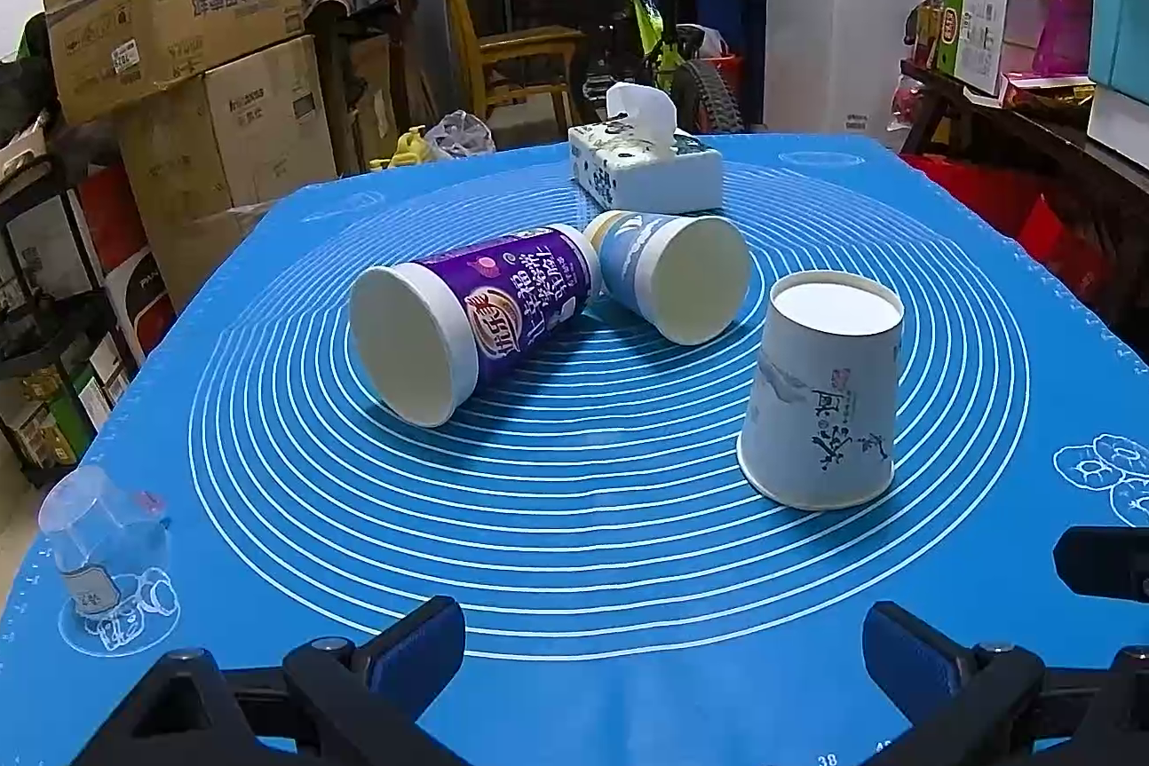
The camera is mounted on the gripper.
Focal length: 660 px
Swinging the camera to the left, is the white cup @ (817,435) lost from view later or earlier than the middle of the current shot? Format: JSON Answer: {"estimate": "earlier"}
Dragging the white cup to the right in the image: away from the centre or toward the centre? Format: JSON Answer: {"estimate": "away from the centre"}
